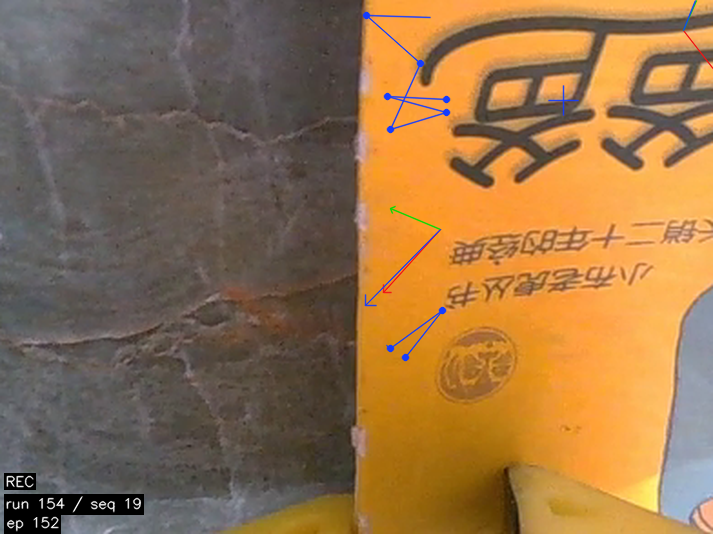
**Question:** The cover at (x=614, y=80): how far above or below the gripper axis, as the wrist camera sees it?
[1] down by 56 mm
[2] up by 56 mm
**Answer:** 2

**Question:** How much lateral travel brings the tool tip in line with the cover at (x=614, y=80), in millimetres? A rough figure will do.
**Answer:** right by 18 mm

